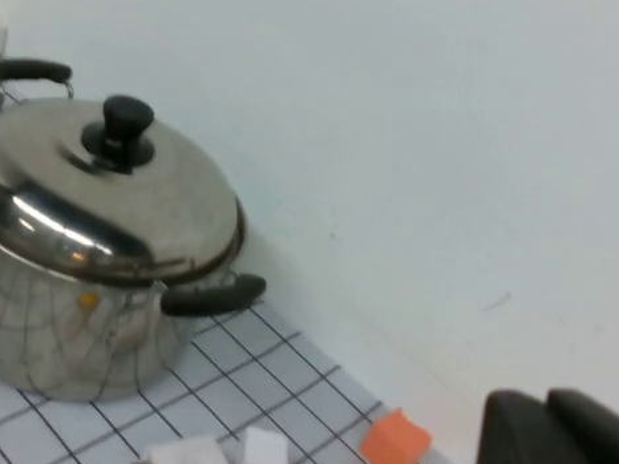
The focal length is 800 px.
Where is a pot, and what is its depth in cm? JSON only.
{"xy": [49, 322], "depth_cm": 54.7}
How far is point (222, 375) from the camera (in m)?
0.661
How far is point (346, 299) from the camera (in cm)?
70.2
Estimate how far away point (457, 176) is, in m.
0.603
